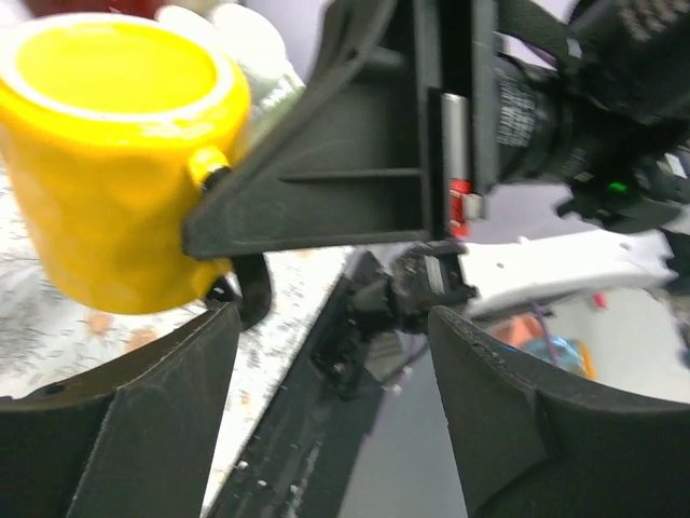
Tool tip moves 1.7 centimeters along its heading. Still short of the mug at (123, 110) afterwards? Yes.
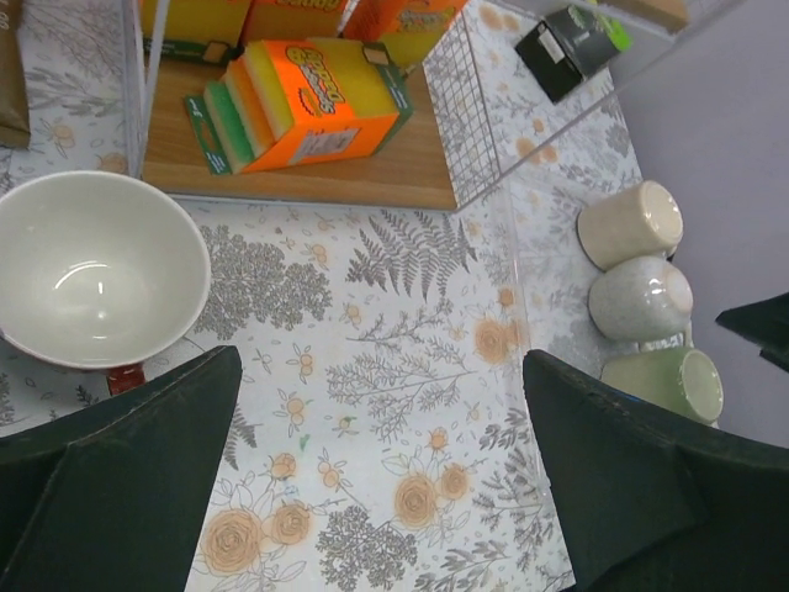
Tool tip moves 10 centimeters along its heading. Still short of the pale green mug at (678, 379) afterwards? Yes.
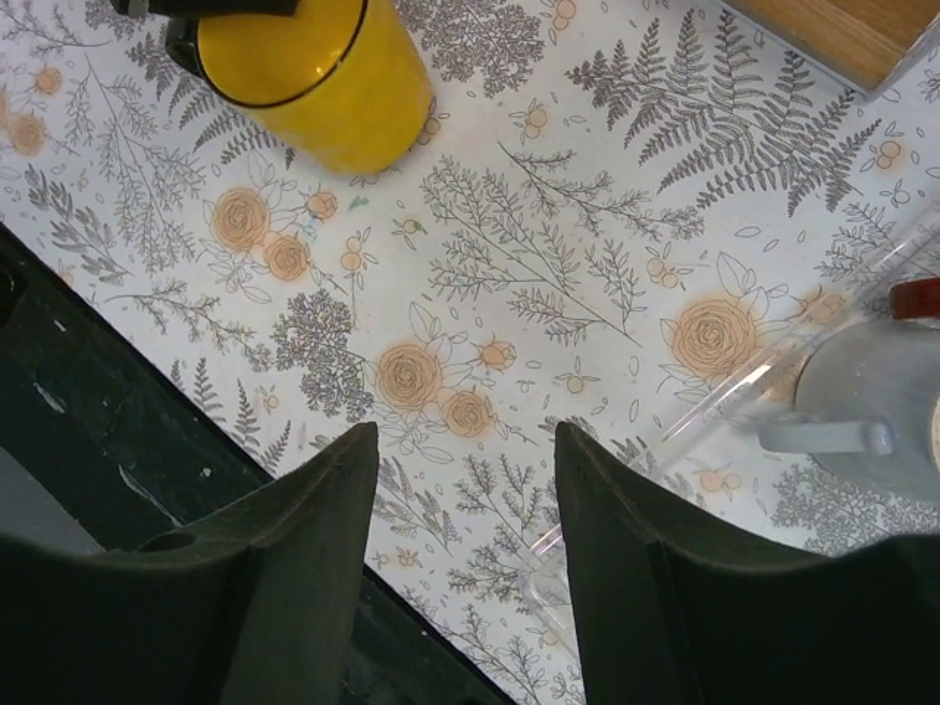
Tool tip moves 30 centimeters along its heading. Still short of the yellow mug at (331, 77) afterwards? No.
